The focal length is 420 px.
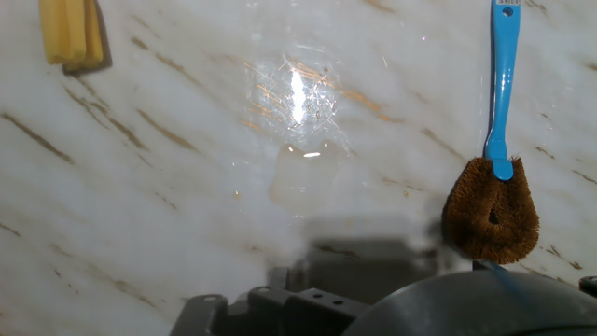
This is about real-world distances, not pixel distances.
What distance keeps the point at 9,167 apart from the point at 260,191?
0.254 meters

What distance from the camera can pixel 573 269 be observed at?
1.399 ft

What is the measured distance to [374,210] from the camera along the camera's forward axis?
0.426 metres

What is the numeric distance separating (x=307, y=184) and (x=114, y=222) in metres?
0.198

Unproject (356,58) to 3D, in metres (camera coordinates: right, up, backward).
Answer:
(0.053, 0.112, -0.423)

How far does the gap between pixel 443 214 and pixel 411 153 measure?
69 millimetres

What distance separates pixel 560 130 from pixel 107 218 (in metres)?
0.463

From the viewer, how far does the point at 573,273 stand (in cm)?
42.7

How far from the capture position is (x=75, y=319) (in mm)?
429

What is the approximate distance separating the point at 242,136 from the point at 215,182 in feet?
0.175

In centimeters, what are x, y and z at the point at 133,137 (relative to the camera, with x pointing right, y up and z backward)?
(-17.2, 3.2, -42.6)

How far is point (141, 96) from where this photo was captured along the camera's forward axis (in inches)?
16.73

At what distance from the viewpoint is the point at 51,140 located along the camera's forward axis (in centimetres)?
42.5

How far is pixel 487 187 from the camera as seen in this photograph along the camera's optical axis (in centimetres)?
39.4

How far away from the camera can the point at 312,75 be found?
42.4 centimetres

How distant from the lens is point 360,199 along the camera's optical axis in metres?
0.426

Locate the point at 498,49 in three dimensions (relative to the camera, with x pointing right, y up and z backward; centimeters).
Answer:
(18.8, 11.7, -41.1)
